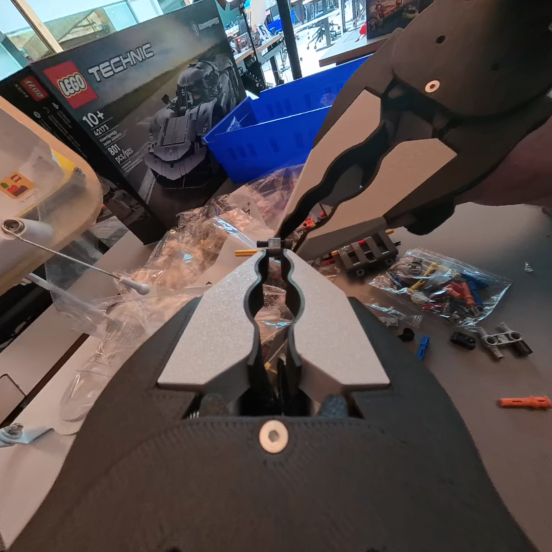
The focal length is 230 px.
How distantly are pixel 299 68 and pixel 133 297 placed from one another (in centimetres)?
145.7

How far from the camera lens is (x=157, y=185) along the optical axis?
0.404 meters

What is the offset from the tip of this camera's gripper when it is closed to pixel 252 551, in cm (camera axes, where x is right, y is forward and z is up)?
(-0.4, -11.6, -5.8)

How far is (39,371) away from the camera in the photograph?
326 mm

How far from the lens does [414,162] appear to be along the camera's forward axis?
4.55 inches

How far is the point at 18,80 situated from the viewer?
26.8cm

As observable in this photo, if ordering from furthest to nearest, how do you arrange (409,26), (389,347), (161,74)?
(161,74)
(409,26)
(389,347)

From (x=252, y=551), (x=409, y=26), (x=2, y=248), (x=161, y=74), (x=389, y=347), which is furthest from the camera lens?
(x=161, y=74)

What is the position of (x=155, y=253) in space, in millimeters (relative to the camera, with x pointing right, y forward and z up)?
(-185, 355, 35)

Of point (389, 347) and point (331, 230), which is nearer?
point (389, 347)

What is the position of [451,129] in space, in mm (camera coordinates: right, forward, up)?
(85, 112, 71)

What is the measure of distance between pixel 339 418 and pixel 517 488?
171 mm

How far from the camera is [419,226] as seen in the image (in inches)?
5.58

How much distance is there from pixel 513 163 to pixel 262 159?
14.75 inches

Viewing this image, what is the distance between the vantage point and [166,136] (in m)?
0.405

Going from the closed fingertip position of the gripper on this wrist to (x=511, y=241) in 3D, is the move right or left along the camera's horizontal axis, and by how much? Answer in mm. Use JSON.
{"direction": "right", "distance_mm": 228}

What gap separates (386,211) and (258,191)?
292 mm

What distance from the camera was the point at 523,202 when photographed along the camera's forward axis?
6.00 inches

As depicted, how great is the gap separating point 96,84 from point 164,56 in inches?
5.32

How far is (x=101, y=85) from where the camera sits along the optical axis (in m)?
0.317

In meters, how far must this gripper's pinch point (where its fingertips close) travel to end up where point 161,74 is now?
0.431

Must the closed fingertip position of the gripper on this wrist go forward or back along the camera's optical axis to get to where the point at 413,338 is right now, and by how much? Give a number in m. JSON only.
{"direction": "forward", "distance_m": 0.044}

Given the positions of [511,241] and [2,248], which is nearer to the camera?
[2,248]

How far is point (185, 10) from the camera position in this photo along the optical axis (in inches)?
15.56

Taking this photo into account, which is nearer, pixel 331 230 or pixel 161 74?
pixel 331 230

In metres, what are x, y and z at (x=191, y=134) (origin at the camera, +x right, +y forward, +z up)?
(-0.161, 0.444, 0.272)

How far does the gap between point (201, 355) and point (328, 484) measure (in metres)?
0.045
